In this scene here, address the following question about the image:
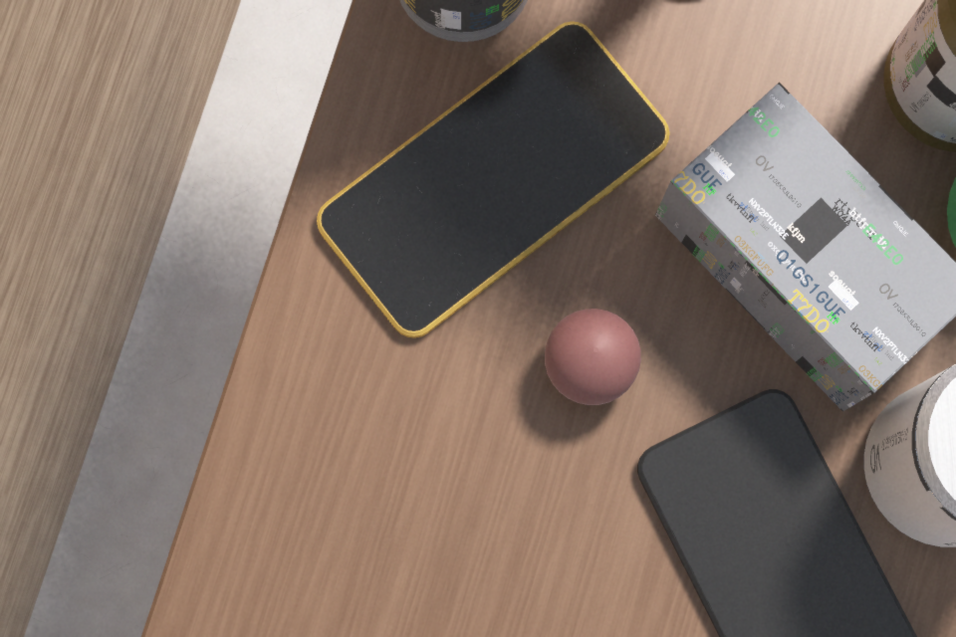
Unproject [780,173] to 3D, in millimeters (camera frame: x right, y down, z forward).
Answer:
(128, -62, 825)

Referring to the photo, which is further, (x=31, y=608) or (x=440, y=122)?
(x=31, y=608)

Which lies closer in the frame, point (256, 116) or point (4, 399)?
point (4, 399)

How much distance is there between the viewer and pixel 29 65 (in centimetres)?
125.4

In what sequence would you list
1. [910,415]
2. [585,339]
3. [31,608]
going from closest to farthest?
[910,415], [585,339], [31,608]

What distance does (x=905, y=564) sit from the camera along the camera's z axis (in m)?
0.869

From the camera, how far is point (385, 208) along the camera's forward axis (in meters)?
0.885

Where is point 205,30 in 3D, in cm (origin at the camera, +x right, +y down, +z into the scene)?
(-24.2, -25.6, 172.3)

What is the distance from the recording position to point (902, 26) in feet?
2.982

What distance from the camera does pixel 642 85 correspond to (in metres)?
0.904

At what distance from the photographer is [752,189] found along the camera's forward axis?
0.824 metres

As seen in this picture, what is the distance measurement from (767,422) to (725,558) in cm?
6.4

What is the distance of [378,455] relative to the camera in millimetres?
875

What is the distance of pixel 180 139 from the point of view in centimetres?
175.7

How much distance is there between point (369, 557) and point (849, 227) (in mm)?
256

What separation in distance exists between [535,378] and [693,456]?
3.13 inches

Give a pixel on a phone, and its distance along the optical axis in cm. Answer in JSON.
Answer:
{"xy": [492, 179], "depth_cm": 88.7}

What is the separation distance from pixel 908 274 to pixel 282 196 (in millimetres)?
1053
